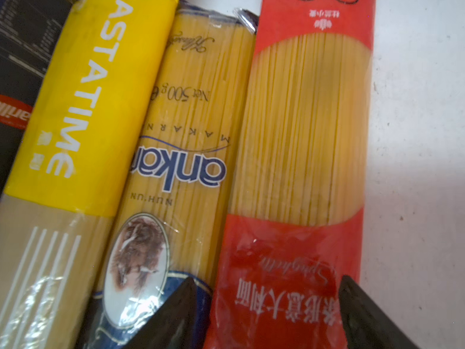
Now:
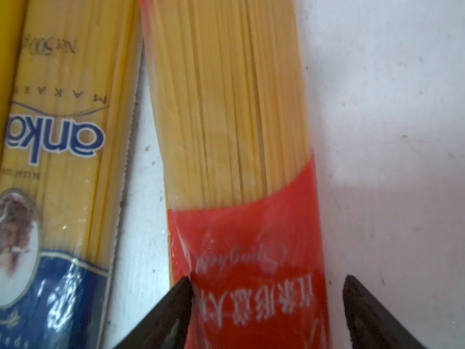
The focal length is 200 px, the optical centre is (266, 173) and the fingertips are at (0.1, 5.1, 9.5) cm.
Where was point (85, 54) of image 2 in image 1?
[214, 102]
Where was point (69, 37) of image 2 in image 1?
[203, 88]
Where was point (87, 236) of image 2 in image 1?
[207, 260]
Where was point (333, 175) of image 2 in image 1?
[415, 212]
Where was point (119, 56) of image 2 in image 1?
[242, 105]
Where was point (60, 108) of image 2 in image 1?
[192, 144]
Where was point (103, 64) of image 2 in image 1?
[229, 111]
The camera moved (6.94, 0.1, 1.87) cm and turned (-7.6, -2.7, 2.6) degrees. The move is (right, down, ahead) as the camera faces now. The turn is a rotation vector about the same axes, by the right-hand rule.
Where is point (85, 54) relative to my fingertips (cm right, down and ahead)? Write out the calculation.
Match in image 1: (214, 102)
Lens distortion: small
Corrected for the turn = (214, 102) rotated by (7.6, 2.7, -2.6) degrees = (217, 74)
Shift in x = 217 - 85 = 132 px
Pixels from centre = 217 - 266 = -49 px
Depth = (focal length × move right - pixels from centre × move ahead) / shift = (200 × 6.94 - (-49) × 1.87) / 132 = (1388 - (-91.63)) / 132 = 1479.63 / 132 = 11.2 cm
Right of the camera ≈ -10.1 cm
Down from the camera ≈ -6.2 cm
From the fingertips = (right, down, depth) - fingertips = (-10.1, -6.2, 11.2) - (0.1, 5.1, 9.5) = (-10.2, -11.3, 1.7) cm
Between the fingers? no
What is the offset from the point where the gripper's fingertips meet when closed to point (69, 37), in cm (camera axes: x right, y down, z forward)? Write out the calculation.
Match in image 1: (203, 88)
Lens distortion: small
Corrected for the turn = (203, 88) rotated by (7.6, 2.7, -2.6) degrees = (205, 59)
Shift in x = 205 - 69 = 136 px
Pixels from centre = 205 - 266 = -61 px
Depth = (focal length × move right - pixels from centre × move ahead) / shift = (200 × 6.94 - (-61) × 1.87) / 136 = (1388 - (-114.07)) / 136 = 1502.07 / 136 = 11.0 cm
Right of the camera ≈ -10.9 cm
Down from the camera ≈ -7.0 cm
From the fingertips = (right, down, depth) - fingertips = (-10.9, -7.0, 11.0) - (0.1, 5.1, 9.5) = (-11.0, -12.1, 1.5) cm
Between the fingers? no
